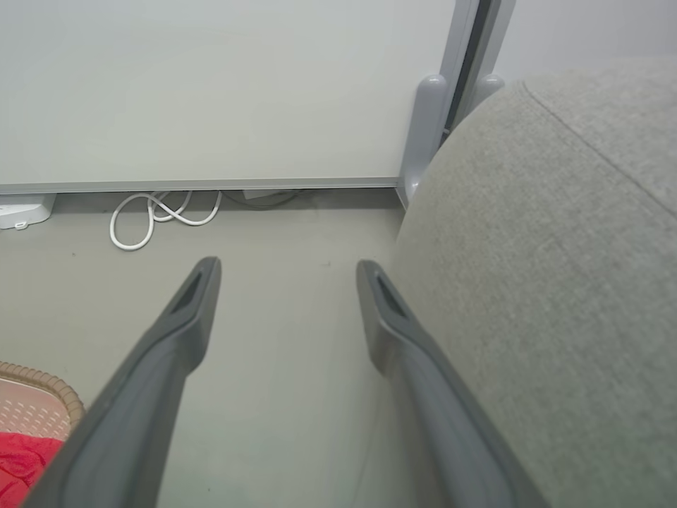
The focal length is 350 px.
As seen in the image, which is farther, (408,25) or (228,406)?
(408,25)

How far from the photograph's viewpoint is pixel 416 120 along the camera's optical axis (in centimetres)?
52.2

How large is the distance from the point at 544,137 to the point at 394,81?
1.186ft

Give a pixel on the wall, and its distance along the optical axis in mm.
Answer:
[160, 92], 448 mm

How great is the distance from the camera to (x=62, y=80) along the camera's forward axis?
0.417 metres

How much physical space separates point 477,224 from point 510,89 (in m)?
0.100

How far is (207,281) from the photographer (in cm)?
9.1

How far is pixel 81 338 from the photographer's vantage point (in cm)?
41.7

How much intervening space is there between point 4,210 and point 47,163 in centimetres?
15.4

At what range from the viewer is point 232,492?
1.061 feet

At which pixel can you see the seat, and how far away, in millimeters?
(583,295), 126 millimeters

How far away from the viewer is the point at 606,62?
0.671ft

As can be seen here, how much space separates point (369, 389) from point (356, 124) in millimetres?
369

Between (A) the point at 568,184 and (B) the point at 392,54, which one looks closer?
(A) the point at 568,184

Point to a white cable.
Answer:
(151, 220)

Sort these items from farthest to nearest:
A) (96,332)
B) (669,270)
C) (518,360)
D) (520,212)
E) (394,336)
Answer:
(96,332) > (520,212) > (518,360) > (669,270) > (394,336)

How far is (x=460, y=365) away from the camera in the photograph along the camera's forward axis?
7.12 inches

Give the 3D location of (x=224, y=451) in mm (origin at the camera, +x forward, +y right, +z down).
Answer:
(347, -120, 208)

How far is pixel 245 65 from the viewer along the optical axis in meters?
0.441

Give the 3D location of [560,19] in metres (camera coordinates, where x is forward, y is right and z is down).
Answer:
(0.451, 0.277, -0.294)
